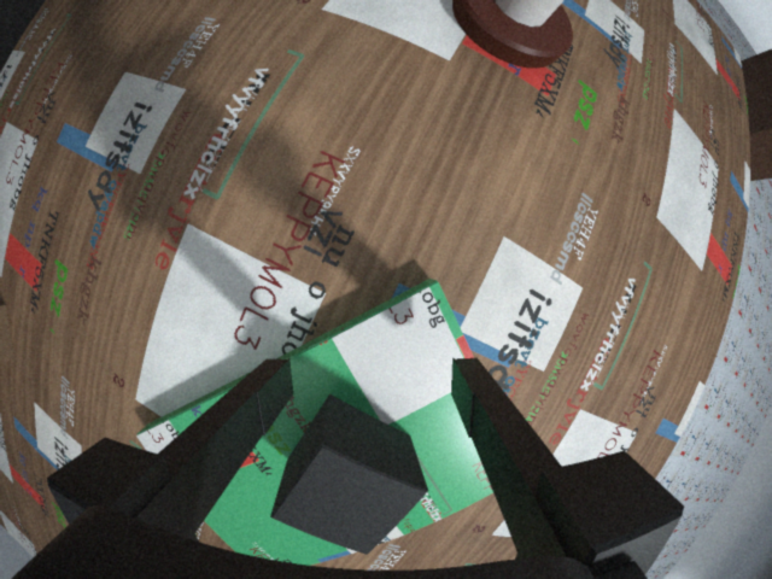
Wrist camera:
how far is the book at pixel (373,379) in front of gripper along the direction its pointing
about 31 millimeters
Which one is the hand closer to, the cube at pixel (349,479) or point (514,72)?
the cube at pixel (349,479)
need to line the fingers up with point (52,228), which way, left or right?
left
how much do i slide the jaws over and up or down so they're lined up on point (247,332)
left: 73 millimeters, up: 8 millimeters
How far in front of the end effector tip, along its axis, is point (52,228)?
about 21 millimeters
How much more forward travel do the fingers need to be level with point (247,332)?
about 40 millimeters
